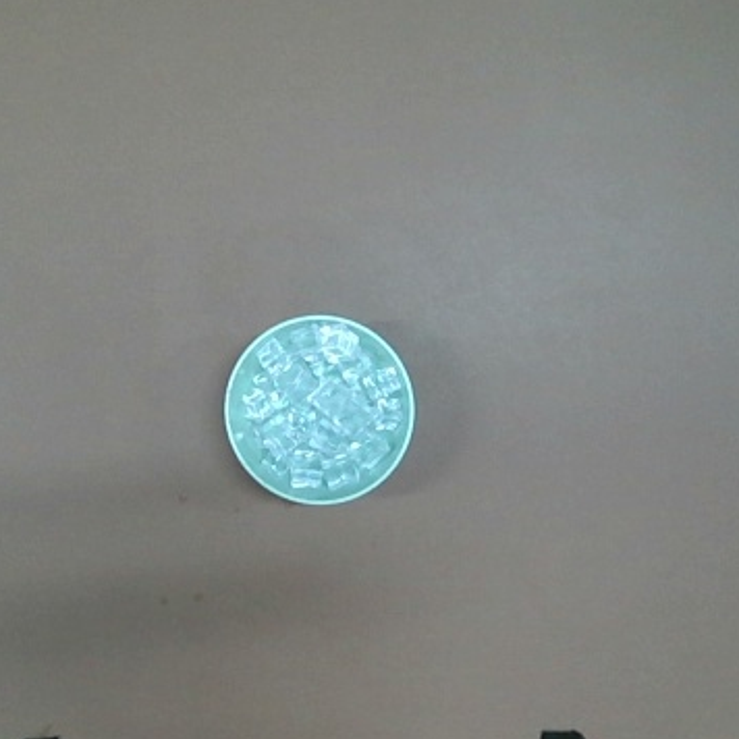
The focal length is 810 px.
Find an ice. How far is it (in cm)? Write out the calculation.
Pixel: (320, 412)
Endpoints: (323, 322), (323, 488)
Size in pixels = 488 − 322 = 166 px
Real size ≈ 11.9 cm
Depth = focal length × real size ÷ size in pixels = 810 × 11.9 ÷ 166 = 58.1 cm
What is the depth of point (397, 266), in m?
0.608
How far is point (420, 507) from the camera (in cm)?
63.0
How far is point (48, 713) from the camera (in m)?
0.652
